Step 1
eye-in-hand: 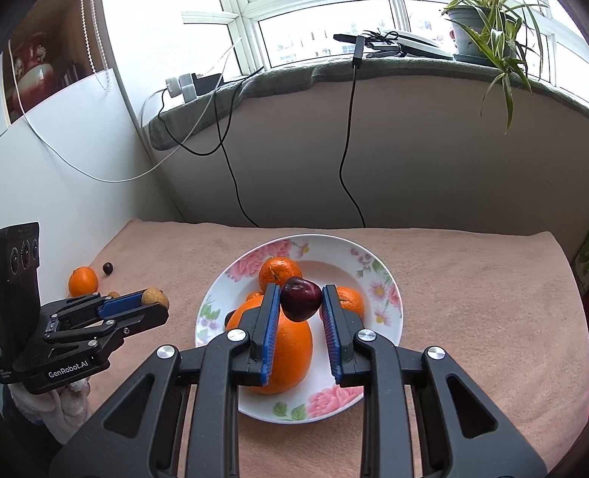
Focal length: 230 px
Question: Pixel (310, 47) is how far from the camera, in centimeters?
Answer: 83.2 cm

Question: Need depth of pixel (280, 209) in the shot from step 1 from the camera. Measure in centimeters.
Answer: 47.3 cm

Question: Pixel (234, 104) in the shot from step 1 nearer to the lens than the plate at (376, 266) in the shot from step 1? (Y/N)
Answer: N

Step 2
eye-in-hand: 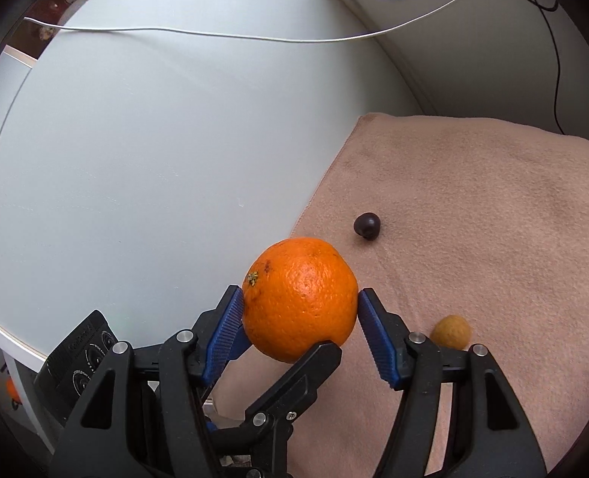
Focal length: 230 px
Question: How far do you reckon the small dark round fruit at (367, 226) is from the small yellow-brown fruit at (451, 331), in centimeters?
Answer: 11.0 cm

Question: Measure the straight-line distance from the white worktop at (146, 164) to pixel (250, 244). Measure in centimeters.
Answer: 13.6 cm

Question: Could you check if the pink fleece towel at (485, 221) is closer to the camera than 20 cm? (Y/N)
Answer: Y

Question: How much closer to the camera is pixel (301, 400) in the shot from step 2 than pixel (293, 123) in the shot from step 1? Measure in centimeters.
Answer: 26.7 cm

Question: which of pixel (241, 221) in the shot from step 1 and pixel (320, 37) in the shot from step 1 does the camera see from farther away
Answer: pixel (320, 37) in the shot from step 1

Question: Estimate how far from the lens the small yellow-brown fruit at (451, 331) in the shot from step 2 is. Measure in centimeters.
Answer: 10.1 cm

